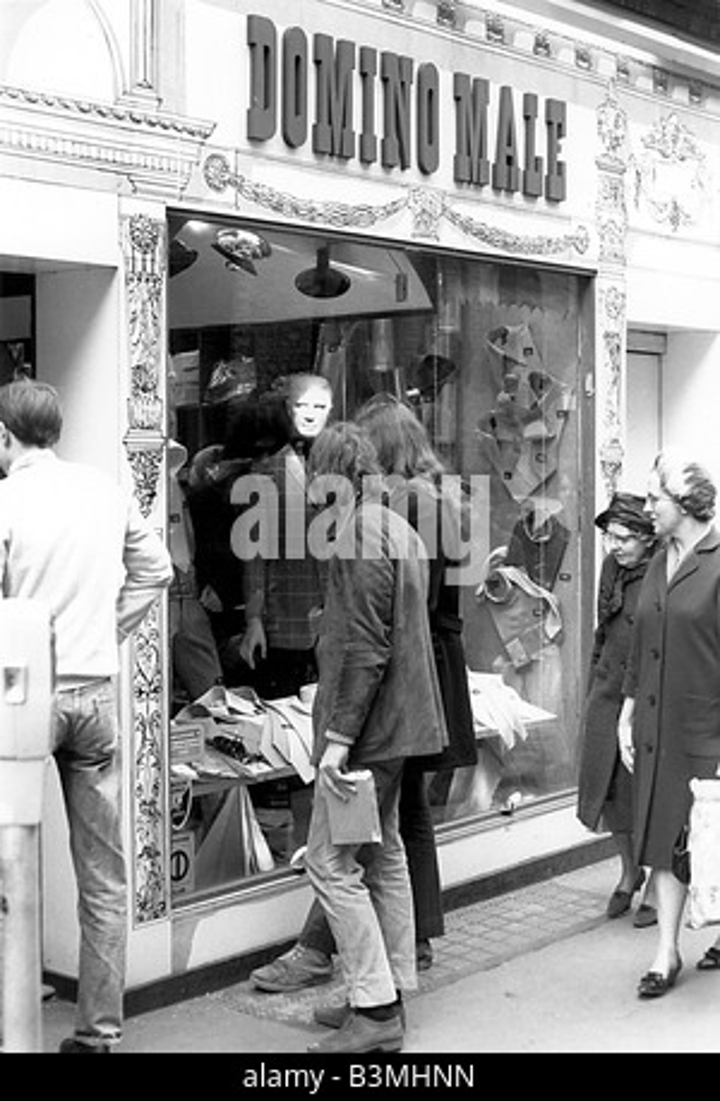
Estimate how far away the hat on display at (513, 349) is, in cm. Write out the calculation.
Endpoints: (488, 346), (536, 346)
Physical size ≈ 21.4 cm
Size in the image = 536 - 488 = 48 px
Focal length ≈ 1810 px
Depth = focal length × physical size / size in the image = 1810 × 21.4 / 48 = 807.0 cm
